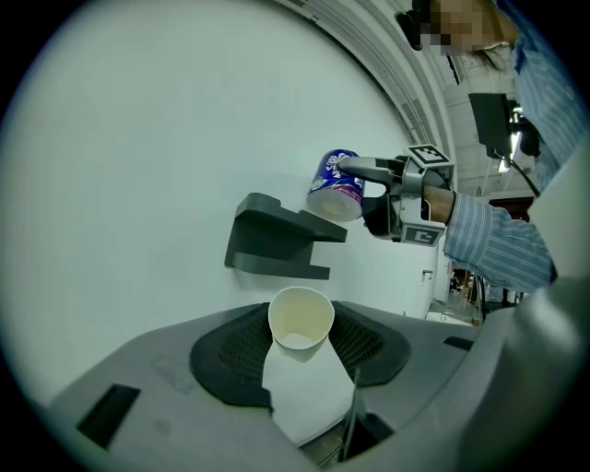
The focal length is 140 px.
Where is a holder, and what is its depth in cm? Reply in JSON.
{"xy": [277, 235], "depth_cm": 25.3}
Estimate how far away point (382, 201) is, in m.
0.248
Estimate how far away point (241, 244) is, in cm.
21.7
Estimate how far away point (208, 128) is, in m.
0.185
